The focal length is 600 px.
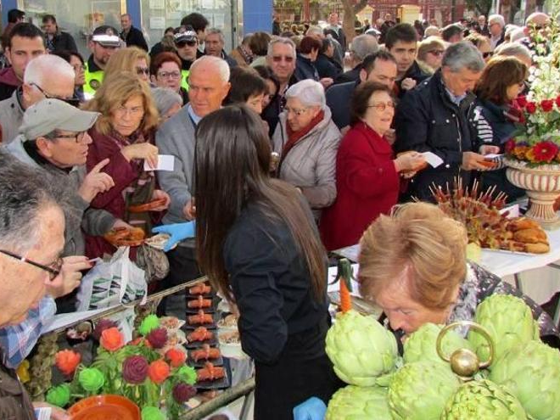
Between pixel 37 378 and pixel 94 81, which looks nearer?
pixel 37 378

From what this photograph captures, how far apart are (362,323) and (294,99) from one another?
282cm

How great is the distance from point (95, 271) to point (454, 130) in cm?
264

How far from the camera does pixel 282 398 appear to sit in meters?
1.95

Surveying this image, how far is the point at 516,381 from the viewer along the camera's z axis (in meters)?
0.86

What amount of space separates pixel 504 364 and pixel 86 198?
214 cm

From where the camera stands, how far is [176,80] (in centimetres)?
450

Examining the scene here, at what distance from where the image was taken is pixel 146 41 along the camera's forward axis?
903 cm

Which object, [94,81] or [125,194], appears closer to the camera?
[125,194]

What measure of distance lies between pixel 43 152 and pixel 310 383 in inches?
56.8

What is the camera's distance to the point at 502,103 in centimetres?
436

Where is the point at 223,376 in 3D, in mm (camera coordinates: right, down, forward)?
(-193, 569, 2058)

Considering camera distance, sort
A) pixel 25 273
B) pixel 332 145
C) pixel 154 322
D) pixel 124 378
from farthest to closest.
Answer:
pixel 332 145, pixel 154 322, pixel 124 378, pixel 25 273

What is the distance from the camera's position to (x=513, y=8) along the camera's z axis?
1075 inches

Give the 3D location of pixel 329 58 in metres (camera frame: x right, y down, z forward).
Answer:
(0.59, -1.80, 7.25)

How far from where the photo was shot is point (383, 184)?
344cm

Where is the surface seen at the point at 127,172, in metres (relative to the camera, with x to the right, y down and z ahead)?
(-0.76, -0.19, 2.97)

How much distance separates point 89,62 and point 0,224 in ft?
16.2

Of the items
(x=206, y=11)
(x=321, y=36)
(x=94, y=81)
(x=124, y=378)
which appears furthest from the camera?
(x=206, y=11)

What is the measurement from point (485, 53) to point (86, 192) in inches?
234

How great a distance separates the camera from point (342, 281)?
86.2 inches

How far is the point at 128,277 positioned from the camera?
225cm

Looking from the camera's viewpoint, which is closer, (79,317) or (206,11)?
(79,317)
